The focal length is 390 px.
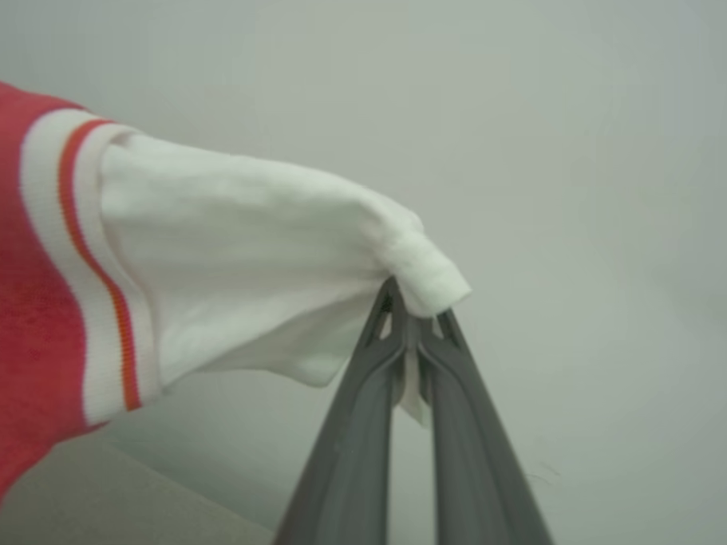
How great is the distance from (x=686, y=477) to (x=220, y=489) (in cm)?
65.8

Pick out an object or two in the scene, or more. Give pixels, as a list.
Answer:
- garment (248,245)

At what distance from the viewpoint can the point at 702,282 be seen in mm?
423

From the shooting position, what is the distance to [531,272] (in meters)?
0.453

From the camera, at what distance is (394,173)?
0.443 meters

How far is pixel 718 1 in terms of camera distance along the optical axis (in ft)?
0.948

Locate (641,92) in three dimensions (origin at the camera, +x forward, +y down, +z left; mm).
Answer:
(351, -180, -276)

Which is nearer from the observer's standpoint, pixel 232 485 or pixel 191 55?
pixel 191 55

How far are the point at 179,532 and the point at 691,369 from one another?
2.050 ft

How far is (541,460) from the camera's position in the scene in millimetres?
530

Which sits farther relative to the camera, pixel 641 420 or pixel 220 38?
pixel 641 420

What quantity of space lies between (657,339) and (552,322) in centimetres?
13.9

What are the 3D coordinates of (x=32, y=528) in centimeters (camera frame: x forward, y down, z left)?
(34.4, 21.6, 27.9)

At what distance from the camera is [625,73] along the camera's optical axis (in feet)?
1.194

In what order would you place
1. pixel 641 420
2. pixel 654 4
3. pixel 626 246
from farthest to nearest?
pixel 641 420 → pixel 626 246 → pixel 654 4

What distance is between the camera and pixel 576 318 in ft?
1.516

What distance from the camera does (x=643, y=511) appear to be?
53.5cm

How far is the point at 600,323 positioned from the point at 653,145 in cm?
21.8
